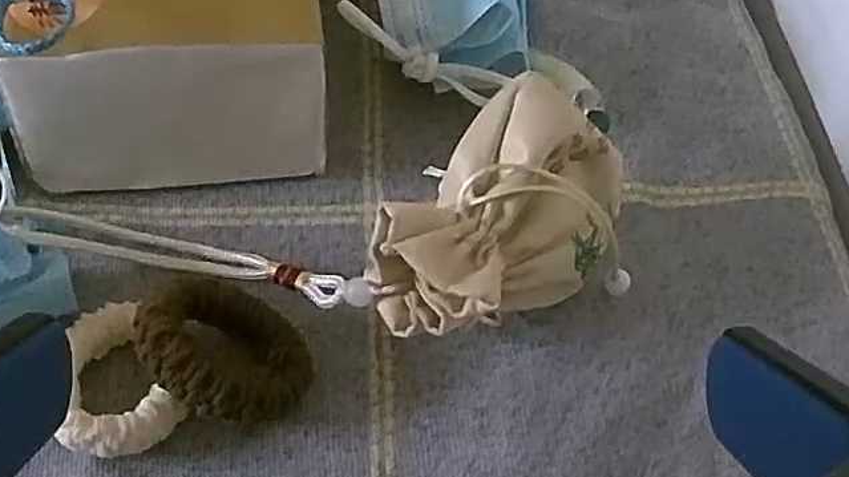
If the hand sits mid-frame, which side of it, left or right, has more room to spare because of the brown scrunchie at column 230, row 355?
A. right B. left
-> A. right
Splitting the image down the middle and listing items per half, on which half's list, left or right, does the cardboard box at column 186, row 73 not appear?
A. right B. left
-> A. right
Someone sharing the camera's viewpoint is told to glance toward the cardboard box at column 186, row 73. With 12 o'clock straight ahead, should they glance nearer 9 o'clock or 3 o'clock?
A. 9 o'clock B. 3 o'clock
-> A. 9 o'clock
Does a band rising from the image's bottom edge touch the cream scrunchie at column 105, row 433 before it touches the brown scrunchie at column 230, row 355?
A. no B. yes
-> B. yes
